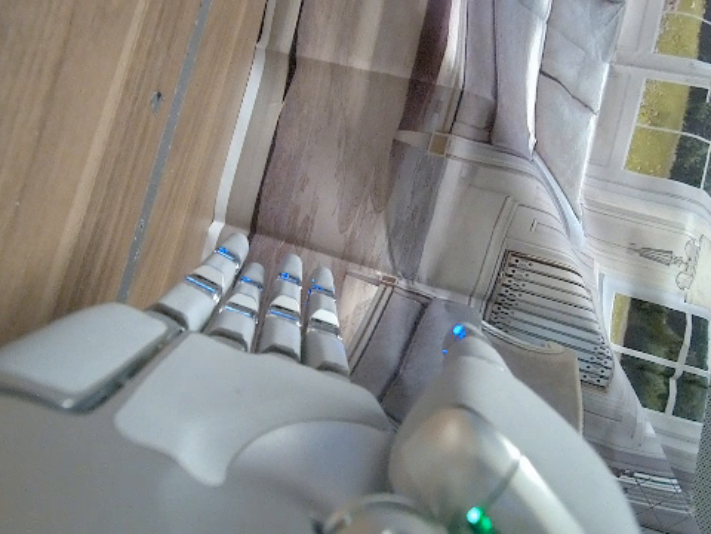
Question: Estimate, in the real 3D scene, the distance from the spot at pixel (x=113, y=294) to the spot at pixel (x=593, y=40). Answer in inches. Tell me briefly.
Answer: Just about 31.8 inches.

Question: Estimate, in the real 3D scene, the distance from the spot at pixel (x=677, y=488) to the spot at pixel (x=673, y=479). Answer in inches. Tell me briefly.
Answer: Just about 0.6 inches.

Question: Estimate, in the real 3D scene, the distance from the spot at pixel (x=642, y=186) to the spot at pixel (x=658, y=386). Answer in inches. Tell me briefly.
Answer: Just about 12.5 inches.

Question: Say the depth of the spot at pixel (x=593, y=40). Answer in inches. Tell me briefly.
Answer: Around 24.5 inches.

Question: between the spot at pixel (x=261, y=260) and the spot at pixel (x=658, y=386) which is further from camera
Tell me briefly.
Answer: Probably the spot at pixel (x=658, y=386).

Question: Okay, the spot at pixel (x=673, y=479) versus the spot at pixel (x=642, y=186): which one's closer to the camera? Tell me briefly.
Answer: That's the spot at pixel (x=673, y=479).

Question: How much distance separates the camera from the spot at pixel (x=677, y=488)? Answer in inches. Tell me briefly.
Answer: Around 20.8 inches.

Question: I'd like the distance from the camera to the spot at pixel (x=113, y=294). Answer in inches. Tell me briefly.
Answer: Close to 8.8 inches.

